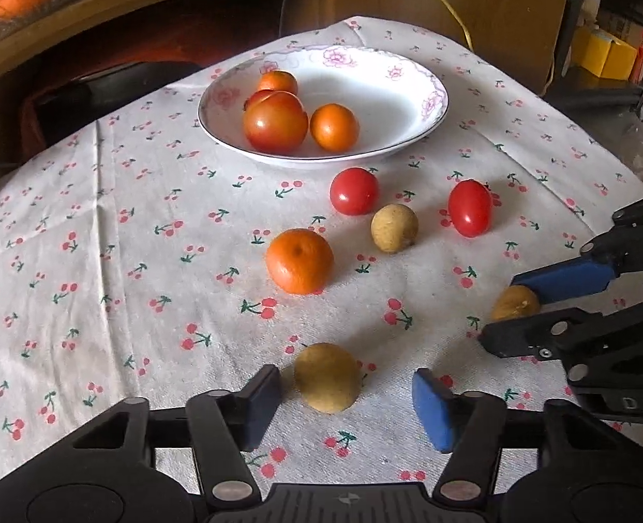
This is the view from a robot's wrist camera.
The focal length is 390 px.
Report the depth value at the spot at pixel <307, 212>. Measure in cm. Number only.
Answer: 22.8
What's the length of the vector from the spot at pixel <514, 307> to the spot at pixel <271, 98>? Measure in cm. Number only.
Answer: 18.1
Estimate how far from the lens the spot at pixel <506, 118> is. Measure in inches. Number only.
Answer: 11.4
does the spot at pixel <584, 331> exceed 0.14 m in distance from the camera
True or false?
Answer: False.
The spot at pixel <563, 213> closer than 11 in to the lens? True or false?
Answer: True.
